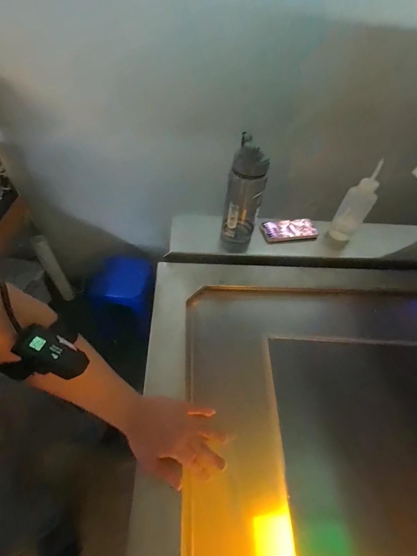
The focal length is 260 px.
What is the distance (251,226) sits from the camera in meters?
0.718

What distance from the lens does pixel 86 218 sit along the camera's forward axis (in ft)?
5.157

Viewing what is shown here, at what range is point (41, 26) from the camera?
2.681ft

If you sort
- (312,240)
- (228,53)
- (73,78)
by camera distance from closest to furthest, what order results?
(312,240) → (73,78) → (228,53)

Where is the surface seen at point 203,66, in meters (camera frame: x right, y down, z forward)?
(-0.026, -1.061, 1.290)

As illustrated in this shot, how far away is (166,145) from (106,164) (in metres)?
0.346

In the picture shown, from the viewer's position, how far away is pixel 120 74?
1.102 m

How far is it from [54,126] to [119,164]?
0.340 m

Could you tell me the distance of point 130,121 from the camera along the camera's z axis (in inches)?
49.67

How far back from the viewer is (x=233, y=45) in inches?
50.23

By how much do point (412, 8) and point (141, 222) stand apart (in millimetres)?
1828

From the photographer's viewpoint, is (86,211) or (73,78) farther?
(86,211)

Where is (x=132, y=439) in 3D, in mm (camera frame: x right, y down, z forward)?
(-113, 241, 383)

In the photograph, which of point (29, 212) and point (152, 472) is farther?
point (29, 212)

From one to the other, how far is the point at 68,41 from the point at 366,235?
127.5 centimetres

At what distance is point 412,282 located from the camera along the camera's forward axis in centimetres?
70.3

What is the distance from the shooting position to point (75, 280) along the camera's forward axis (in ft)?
5.497

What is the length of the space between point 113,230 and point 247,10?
1.297 m

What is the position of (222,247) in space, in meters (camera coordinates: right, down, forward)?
(0.040, -0.090, 0.765)

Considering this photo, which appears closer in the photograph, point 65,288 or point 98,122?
point 98,122

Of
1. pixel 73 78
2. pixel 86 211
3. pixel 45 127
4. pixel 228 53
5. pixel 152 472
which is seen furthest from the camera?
pixel 86 211

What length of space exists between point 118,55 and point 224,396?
1.342 meters

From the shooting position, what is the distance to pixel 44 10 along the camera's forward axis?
0.775m
